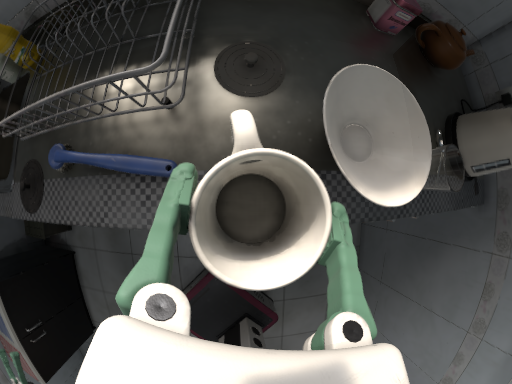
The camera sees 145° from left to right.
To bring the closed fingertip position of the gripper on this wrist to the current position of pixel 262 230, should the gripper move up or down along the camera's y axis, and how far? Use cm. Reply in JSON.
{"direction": "down", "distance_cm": 3.1}

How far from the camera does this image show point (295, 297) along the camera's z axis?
1.100 metres

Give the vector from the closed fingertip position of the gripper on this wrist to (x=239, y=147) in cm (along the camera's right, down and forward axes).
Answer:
(-1.3, -3.2, -2.1)

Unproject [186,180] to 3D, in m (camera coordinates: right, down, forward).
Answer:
(-0.040, -0.007, 0.112)

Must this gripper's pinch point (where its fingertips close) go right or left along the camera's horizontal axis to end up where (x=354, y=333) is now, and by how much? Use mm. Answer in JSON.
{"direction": "right", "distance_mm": 31}

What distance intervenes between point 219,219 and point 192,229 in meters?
0.090

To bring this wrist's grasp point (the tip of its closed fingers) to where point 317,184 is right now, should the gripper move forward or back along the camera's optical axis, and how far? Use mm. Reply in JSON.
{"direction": "back", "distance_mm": 27}

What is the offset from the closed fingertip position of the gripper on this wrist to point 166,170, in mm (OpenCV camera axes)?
(-121, -35, 113)

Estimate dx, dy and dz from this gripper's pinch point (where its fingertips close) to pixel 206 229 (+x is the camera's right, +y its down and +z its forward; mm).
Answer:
(-36, 18, -5)

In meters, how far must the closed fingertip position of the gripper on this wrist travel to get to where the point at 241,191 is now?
0.060

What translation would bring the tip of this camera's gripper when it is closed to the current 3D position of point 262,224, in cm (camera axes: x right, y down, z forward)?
(0.3, 2.5, 5.9)

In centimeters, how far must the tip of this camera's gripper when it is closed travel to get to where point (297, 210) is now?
4.0

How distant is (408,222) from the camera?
28.99 inches

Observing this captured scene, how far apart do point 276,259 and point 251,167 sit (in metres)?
0.070

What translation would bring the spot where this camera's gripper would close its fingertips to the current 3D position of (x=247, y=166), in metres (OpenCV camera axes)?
(-0.009, -0.025, 0.006)

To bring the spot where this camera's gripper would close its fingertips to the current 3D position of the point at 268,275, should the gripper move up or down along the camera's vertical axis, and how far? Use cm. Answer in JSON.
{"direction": "down", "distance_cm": 4.5}

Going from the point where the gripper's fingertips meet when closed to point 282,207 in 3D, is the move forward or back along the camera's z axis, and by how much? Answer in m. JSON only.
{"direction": "forward", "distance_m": 0.061}

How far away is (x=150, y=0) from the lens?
230 millimetres

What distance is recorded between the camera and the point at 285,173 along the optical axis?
13.9cm

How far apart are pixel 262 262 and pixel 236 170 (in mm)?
70
